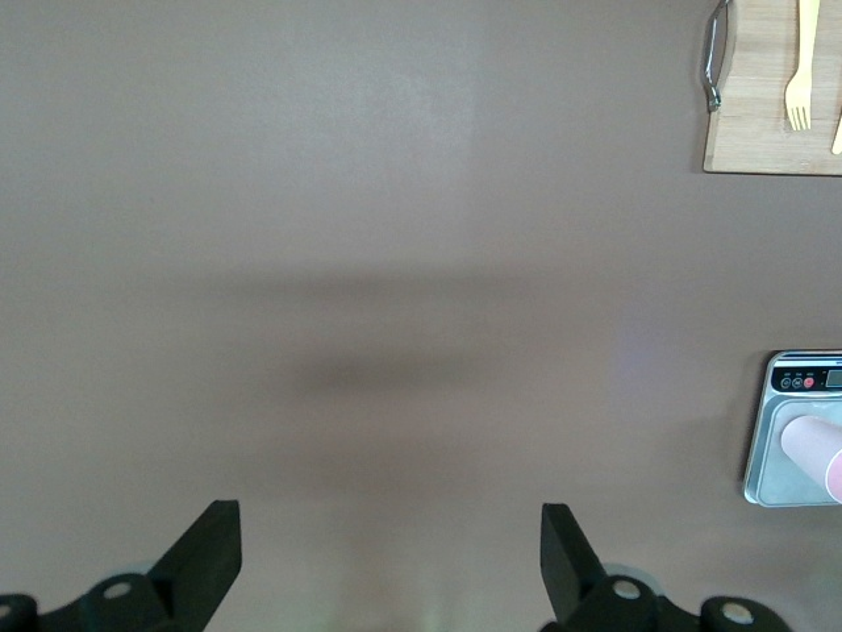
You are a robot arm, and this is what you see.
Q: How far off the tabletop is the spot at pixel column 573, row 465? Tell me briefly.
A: Its height is 0.0 in.
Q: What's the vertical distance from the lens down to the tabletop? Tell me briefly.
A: It's 21.1 in up.
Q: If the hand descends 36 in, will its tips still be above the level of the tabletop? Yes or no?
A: no
